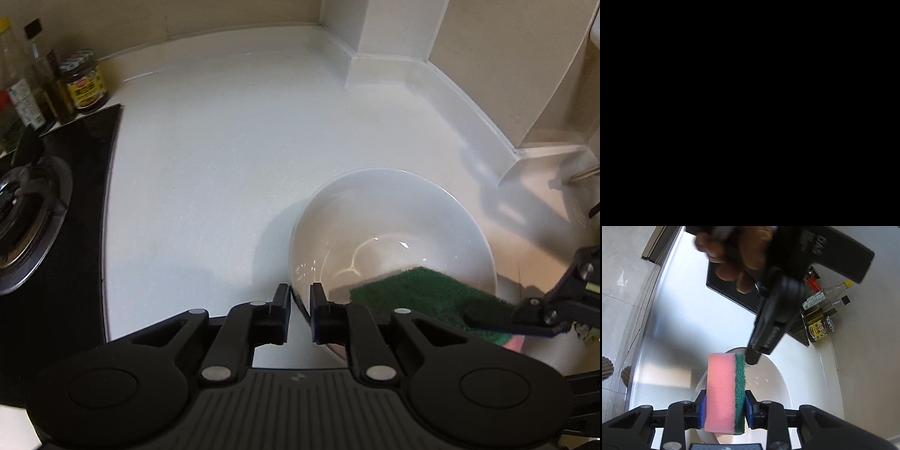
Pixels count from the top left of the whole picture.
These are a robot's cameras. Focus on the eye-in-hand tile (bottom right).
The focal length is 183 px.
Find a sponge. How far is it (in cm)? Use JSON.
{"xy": [722, 393], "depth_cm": 13.0}
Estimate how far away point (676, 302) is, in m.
0.306
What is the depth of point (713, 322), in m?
0.345
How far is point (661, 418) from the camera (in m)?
0.086
